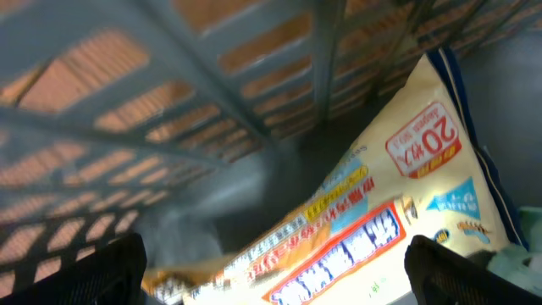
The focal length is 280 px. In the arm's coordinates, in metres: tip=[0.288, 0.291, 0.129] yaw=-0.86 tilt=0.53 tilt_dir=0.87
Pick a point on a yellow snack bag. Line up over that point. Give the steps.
Yellow snack bag: at (372, 203)
Where the gripper would land: (286, 206)
Error right in the image ≈ 0.047 m
Error up in the image ≈ 0.011 m
Image right, in the arm's axes = (cos(yaw), sin(yaw)) = (cos(-0.86), sin(-0.86)) = (0.652, -0.758)
Image up, in the arm's axes = (-sin(yaw), cos(yaw)) = (0.758, 0.652)
Move = error right * image right + error up * image up = 0.047 * (0.652, -0.758) + 0.011 * (0.758, 0.652) = (0.039, -0.028) m
Goal = tip + move = (0.288, 0.291) + (0.039, -0.028) = (0.327, 0.263) m
Distance to move = sqrt(0.039^2 + (-0.028)^2) = 0.048 m
Lined up before the move (within 0.02 m)? 0.048 >= 0.02, so no
